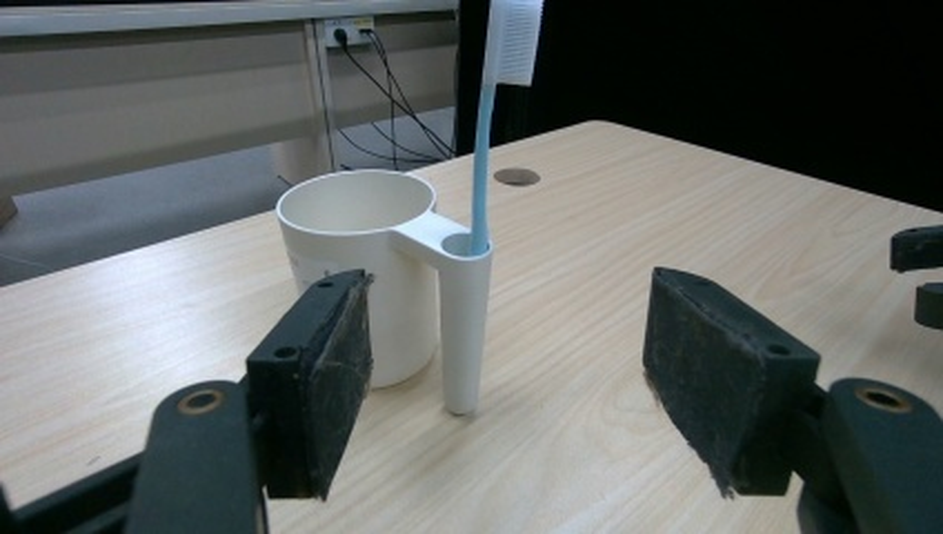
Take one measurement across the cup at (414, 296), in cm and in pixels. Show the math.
True size ≈ 13.4 cm
Edge pixels: (324, 177), (479, 380)
Apparent size = √((479 - 324)² + (380 - 177)²) = 255 px
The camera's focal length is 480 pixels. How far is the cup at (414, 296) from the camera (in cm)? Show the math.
Depth = focal length · true size / apparent size = 480 · 13.4 / 255 = 25.2 cm
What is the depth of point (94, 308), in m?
0.317
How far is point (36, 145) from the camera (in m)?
1.215
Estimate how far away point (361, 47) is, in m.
1.586
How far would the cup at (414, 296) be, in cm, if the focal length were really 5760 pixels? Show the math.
Depth = focal length · true size / apparent size = 5760 · 13.4 / 255 = 302.7 cm
